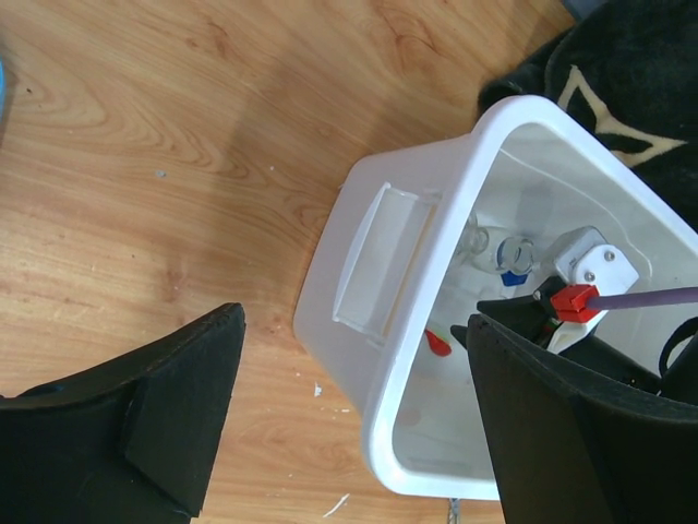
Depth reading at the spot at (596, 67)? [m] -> 0.402
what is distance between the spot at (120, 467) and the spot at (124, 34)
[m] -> 0.301
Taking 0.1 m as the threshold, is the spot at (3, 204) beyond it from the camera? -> yep
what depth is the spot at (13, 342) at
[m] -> 0.280
